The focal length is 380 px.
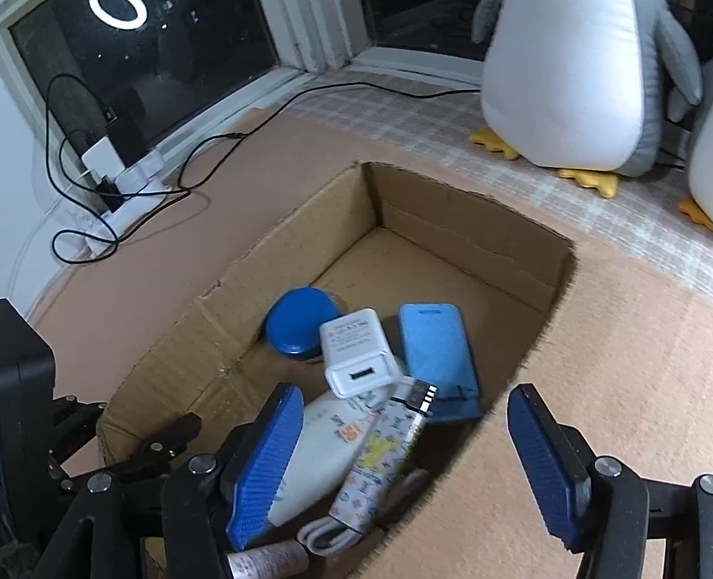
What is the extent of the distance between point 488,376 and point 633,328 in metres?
0.106

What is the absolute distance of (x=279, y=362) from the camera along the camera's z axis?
0.828 ft

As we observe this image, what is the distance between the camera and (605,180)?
0.893ft

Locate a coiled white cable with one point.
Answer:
(331, 537)

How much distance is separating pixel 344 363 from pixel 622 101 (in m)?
0.275

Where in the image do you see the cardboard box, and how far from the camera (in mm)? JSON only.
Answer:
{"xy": [464, 232], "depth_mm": 239}

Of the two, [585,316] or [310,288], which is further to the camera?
[310,288]

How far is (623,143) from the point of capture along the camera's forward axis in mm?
236

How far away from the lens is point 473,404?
0.630 feet

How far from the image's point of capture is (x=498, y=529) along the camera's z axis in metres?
0.161

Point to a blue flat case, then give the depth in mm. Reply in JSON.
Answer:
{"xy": [439, 362], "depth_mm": 207}

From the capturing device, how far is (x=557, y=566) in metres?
0.138

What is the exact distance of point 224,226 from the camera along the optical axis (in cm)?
36.6

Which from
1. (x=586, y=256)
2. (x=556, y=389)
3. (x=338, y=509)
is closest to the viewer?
(x=338, y=509)

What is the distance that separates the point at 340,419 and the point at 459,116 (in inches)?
13.91

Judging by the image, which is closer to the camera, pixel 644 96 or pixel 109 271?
pixel 644 96

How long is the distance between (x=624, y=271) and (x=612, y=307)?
3.5 centimetres

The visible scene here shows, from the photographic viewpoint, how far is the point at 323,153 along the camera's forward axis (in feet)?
1.302

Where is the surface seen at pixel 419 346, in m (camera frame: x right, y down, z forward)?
(0.035, 0.032, 0.212)

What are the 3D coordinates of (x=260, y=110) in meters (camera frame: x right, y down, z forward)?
(-0.149, -0.265, 0.513)
